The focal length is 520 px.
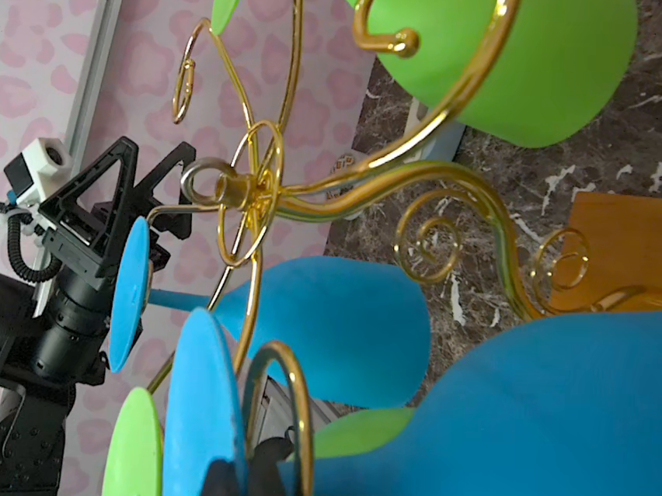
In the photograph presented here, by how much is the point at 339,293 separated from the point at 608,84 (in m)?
0.155

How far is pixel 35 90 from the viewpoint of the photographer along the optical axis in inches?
24.93

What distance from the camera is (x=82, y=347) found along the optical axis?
40.0cm

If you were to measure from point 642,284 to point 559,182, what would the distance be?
0.391ft

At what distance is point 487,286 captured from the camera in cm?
52.9

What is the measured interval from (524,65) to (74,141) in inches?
23.60

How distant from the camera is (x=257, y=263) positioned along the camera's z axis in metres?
0.192

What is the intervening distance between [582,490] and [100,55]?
26.87 inches

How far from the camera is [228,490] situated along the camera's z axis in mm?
86

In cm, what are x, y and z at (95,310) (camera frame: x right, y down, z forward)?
(-18.7, 4.5, 38.9)

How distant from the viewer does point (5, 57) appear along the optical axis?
60.8 cm

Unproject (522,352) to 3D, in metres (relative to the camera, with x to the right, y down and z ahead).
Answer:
(0.050, 0.025, 0.159)

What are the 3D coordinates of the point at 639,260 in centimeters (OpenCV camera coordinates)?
(20.0, 0.4, 39.8)

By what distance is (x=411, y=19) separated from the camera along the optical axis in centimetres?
22.3

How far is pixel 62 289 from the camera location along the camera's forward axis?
387mm

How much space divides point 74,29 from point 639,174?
0.648 m

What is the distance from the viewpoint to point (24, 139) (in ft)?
2.103
